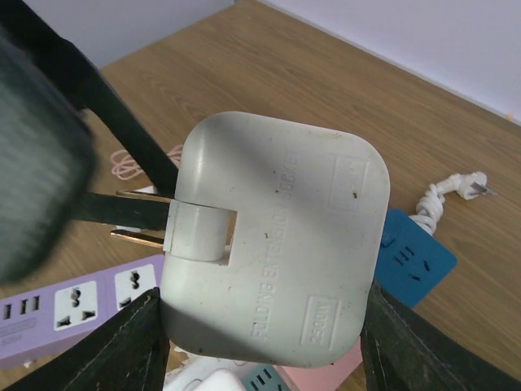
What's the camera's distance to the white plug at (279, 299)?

Around 8.4 cm.

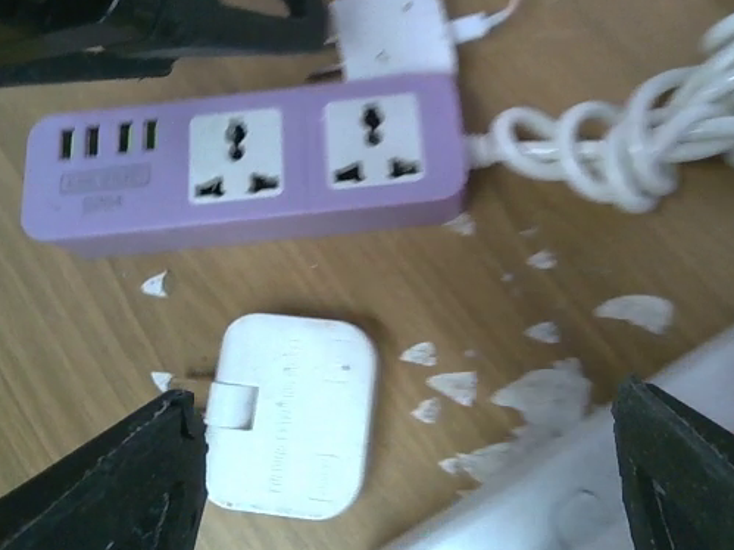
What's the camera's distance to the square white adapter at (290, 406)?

Around 19.6 cm.

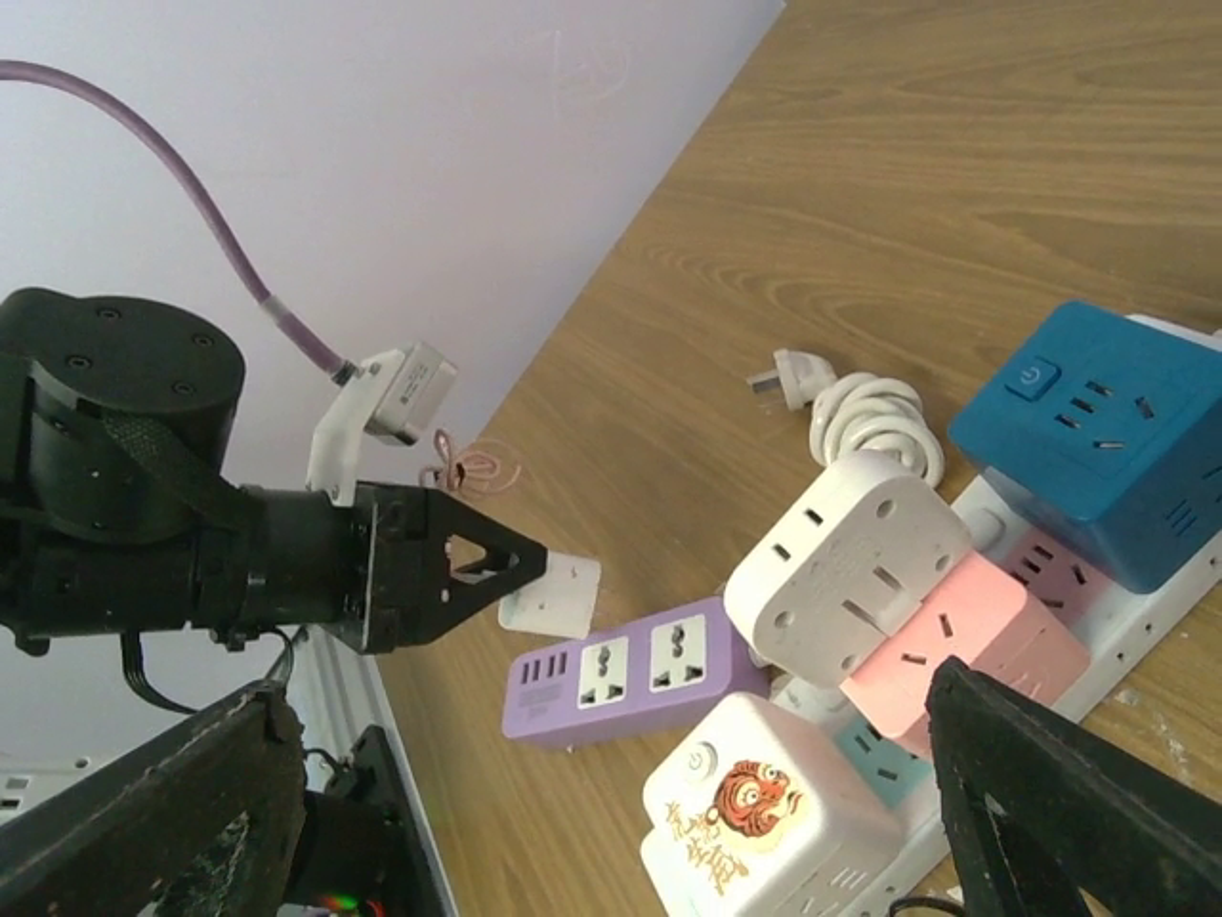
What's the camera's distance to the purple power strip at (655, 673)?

Around 36.4 cm.

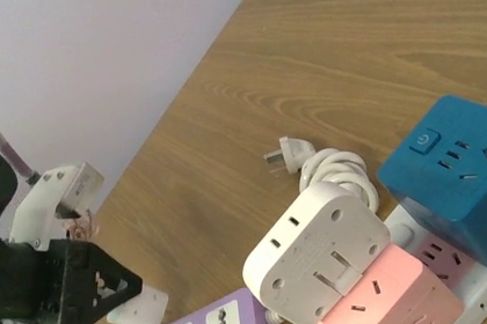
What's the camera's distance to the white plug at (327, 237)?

Around 20.3 cm.

